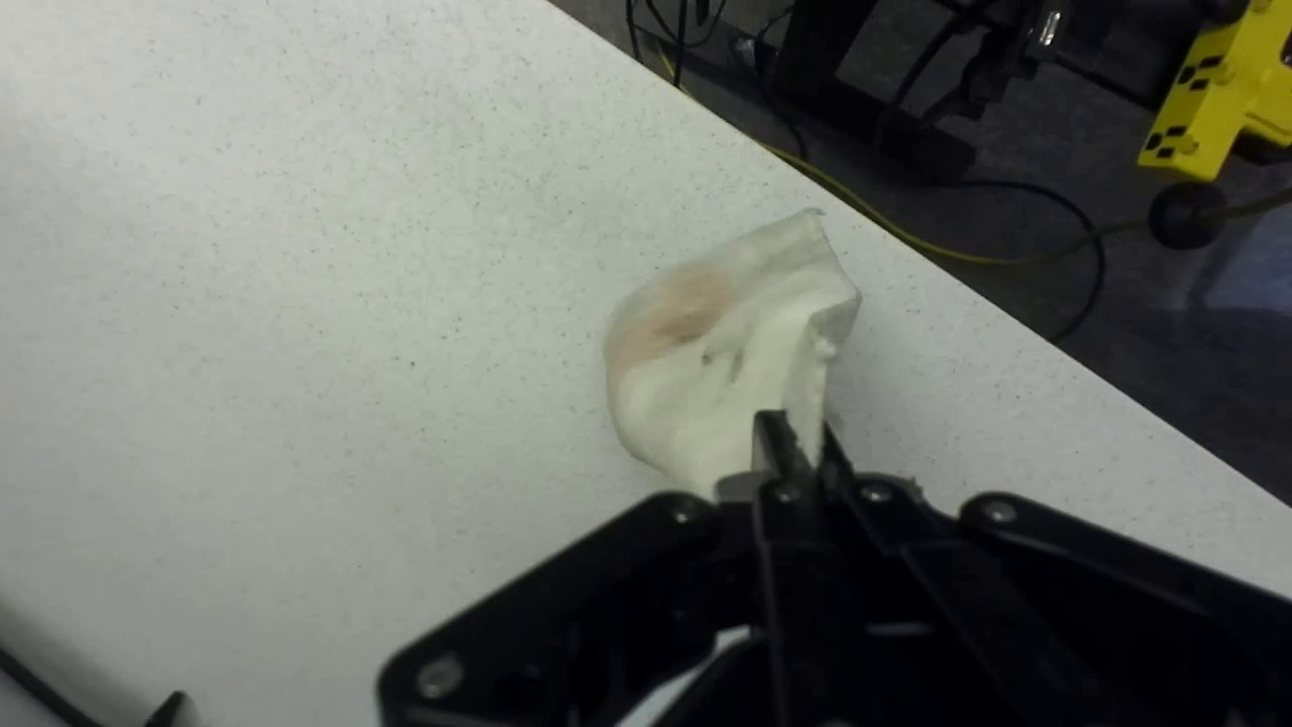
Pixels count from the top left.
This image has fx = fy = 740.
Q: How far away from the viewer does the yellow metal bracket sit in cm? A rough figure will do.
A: around 42cm
